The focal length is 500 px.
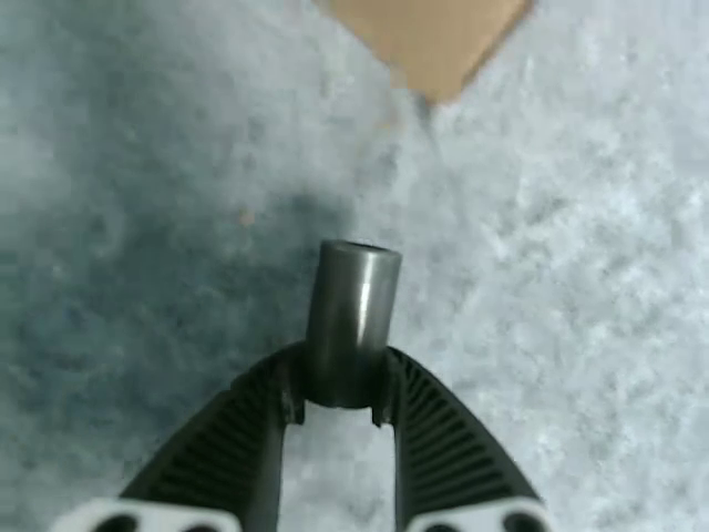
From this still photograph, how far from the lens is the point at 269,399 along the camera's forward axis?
0.343ft

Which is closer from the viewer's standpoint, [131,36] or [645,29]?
[131,36]

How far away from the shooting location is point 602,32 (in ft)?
0.604

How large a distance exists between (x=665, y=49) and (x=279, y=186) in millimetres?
160

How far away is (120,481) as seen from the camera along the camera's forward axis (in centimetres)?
11.8

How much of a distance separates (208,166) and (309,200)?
0.029 metres

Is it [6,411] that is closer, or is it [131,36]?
[6,411]

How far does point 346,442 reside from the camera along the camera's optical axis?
13.5 cm

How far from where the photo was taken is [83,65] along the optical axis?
13.3 cm

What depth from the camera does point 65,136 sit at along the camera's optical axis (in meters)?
0.129

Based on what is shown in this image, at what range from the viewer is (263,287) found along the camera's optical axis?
0.136m

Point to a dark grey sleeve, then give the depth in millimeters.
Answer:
(351, 321), 111 millimeters

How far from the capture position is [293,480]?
0.129 metres

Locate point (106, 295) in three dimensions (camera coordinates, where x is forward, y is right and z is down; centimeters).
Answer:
(12.5, -6.5, 0.7)

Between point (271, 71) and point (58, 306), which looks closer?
point (58, 306)

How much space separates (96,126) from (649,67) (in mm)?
190

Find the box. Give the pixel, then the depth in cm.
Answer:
[427,45], 13.4 cm

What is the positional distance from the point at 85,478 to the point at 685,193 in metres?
0.208

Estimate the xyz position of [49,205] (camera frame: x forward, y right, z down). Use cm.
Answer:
(12.5, -8.0, -1.5)
